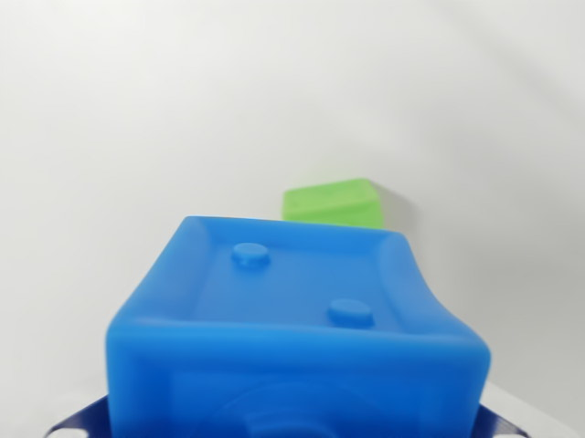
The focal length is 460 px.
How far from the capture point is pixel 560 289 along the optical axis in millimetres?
319

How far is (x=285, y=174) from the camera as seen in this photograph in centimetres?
29.3

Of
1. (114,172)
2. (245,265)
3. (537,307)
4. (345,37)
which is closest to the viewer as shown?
(245,265)

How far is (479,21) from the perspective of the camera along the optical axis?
0.886 ft

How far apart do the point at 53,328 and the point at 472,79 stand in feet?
1.042

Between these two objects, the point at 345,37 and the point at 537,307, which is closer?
the point at 345,37

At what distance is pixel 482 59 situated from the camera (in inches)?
10.86

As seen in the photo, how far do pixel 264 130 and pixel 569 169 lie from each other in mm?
194

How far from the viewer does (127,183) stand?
0.293 m

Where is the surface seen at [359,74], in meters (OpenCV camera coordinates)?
(0.035, -0.087, 0.277)

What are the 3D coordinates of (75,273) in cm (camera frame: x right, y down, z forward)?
(-14.9, 3.5, 30.9)

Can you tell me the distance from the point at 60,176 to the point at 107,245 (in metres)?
0.052

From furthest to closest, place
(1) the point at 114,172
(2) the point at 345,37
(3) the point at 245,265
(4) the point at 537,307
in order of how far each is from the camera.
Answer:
1. (4) the point at 537,307
2. (1) the point at 114,172
3. (2) the point at 345,37
4. (3) the point at 245,265

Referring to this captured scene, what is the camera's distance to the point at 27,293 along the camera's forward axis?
31.3 cm

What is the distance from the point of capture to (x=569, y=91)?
282mm

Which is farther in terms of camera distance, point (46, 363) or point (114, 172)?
point (46, 363)

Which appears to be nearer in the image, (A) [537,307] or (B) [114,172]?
(B) [114,172]

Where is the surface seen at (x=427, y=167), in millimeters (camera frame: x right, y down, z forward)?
(80, -33, 293)

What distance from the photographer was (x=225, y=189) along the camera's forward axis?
11.61 inches

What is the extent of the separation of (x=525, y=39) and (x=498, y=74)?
0.024 metres

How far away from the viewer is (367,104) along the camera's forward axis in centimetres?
28.1

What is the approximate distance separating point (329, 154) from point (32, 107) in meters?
0.181

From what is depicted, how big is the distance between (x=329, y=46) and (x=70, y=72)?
0.153 metres
